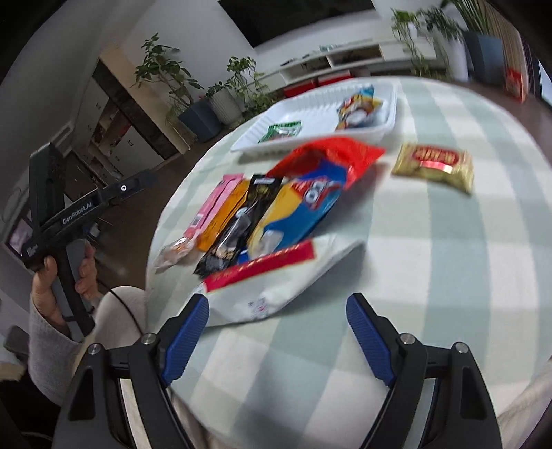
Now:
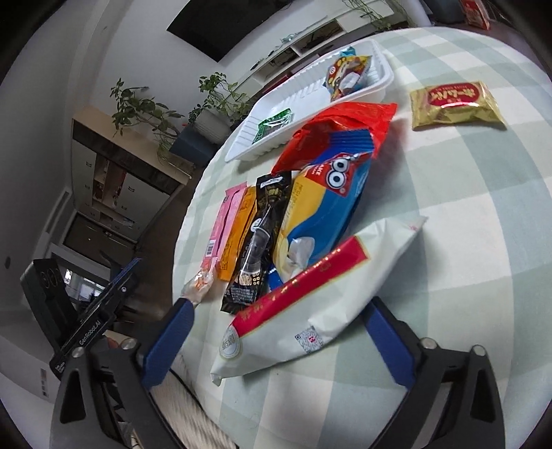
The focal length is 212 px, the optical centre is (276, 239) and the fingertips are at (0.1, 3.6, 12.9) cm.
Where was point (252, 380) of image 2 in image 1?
[205, 335]
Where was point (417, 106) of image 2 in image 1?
[403, 156]
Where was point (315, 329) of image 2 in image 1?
[265, 301]
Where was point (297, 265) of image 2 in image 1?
[264, 250]
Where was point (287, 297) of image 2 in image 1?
[250, 271]
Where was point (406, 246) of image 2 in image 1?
[339, 257]
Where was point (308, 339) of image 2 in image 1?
[258, 307]
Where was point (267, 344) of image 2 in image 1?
[226, 304]
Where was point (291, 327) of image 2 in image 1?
[247, 295]
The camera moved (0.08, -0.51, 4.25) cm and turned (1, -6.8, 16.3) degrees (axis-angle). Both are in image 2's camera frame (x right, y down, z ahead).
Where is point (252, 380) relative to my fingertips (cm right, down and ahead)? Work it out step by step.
In image 1: (205, 335)
Lens distortion: too large to triangulate
Estimated depth ≈ 14.6 cm
Right of the camera ≈ -2.0 cm
Down from the camera ≈ 11.6 cm
From the fingertips = (right, down, depth) − fingertips = (-2.0, 11.6, 14.6) − (0.1, 3.6, 12.9) = (-2.1, 8.0, 1.7) cm
Between the fingers? no
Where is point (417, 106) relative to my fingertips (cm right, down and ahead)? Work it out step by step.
In image 1: (403, 156)
Lens distortion: too large to triangulate
Estimated depth ≈ 12.7 cm
Right of the camera ≈ 12.4 cm
Down from the camera ≈ -11.8 cm
From the fingertips = (right, down, depth) − fingertips = (12.4, -11.8, 12.7) − (0.1, 3.6, 12.9) = (12.3, -15.4, -0.2) cm
Between the fingers? no
